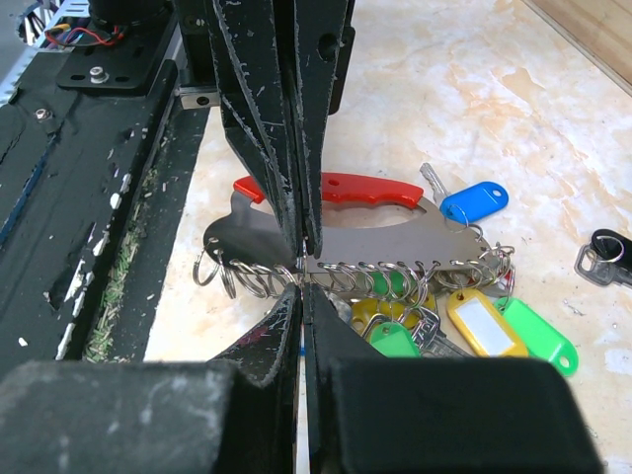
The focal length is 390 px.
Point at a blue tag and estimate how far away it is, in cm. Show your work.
Location: (484, 197)
Edges: (468, 187), (480, 217)
Size in the image = √((480 - 468)² + (217 - 187)²) = 32 px
True size ≈ 2.1 cm
Depth = focal length × true size / size in the image = 390 × 2.1 / 32 = 25.6 cm
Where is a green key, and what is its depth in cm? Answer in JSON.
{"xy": [545, 343], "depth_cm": 19.5}
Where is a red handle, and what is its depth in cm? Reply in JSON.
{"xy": [341, 187], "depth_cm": 23.7}
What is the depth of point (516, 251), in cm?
22.8
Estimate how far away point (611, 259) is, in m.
0.22
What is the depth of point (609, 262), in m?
0.22
